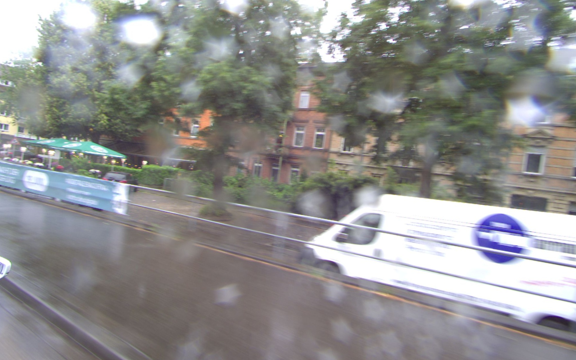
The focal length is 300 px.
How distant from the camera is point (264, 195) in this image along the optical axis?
85.4 ft

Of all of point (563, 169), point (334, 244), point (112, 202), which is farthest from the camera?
point (563, 169)

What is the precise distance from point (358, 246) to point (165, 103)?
37.5 ft

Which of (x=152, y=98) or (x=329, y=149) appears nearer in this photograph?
(x=152, y=98)

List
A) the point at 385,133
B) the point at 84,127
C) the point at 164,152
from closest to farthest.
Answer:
the point at 385,133, the point at 84,127, the point at 164,152

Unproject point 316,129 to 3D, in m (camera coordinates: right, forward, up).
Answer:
(2.74, 28.19, 4.59)

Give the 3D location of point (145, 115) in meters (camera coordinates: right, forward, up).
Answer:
(-5.72, 12.04, 2.51)

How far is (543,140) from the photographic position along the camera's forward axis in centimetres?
2074

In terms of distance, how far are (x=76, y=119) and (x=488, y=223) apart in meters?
33.8

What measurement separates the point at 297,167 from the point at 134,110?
1901cm

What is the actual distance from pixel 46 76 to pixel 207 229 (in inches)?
1183

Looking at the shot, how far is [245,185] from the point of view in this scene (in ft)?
80.2

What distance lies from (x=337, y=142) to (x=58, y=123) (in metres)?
25.9

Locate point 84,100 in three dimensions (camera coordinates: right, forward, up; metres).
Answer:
(-19.91, 29.43, 7.52)

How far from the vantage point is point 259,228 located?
1537cm

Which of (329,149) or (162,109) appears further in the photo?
(329,149)

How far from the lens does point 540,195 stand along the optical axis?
811 inches

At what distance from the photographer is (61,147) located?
23.8 m

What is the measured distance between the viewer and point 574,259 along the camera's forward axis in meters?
4.92

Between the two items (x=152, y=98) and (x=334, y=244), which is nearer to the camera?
(x=334, y=244)

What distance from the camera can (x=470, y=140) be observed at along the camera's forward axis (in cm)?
886

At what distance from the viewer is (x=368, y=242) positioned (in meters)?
6.31

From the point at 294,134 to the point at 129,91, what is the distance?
18.1 metres
